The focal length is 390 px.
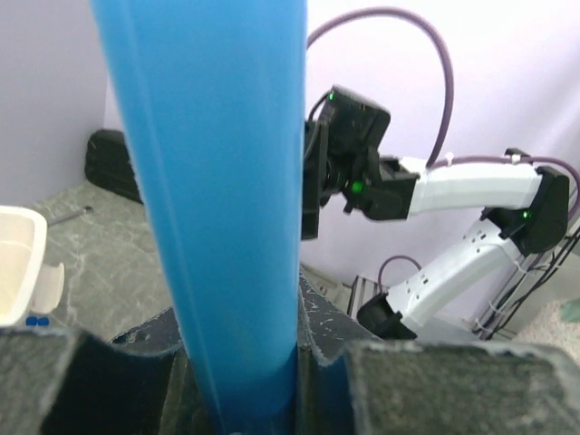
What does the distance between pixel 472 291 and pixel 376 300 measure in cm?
35.6

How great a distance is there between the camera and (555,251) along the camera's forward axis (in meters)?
0.77

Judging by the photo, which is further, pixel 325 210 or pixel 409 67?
pixel 325 210

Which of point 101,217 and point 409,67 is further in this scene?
point 101,217

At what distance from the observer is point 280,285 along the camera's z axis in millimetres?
63

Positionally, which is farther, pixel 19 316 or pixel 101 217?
pixel 101 217

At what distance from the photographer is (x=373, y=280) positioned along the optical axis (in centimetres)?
94.8

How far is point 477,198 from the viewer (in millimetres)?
493

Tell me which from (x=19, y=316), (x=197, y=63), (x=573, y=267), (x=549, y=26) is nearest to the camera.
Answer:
(x=197, y=63)

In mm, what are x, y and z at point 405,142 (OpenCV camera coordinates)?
(235, -152, 803)

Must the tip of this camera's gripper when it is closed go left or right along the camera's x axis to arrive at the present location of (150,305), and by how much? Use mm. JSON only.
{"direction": "left", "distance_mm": 233}

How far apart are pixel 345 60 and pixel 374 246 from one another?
1.341 feet

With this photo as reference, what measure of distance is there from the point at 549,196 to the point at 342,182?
27.2 cm

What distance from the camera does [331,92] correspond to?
0.41m

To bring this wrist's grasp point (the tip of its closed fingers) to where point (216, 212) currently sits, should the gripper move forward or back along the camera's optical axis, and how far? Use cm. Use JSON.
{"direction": "back", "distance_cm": 9.7}

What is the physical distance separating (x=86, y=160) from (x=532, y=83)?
3.143 ft

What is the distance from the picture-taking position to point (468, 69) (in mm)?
722

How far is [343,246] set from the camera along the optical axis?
93.0 centimetres

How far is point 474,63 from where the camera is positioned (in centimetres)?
71.6

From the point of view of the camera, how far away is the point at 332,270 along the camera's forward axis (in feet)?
3.17

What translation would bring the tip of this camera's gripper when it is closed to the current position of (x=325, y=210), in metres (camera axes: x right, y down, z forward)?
(0.091, -0.034, 0.755)

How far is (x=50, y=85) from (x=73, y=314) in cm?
46.0

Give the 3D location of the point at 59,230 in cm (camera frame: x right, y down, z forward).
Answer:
(-46.4, 2.6, 77.1)

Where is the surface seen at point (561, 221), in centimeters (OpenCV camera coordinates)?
(35.8, 0.5, 52.1)

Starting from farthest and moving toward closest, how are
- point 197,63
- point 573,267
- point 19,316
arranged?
point 573,267, point 19,316, point 197,63

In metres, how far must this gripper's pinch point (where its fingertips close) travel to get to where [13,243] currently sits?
0.52

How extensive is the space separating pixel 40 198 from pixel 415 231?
830mm
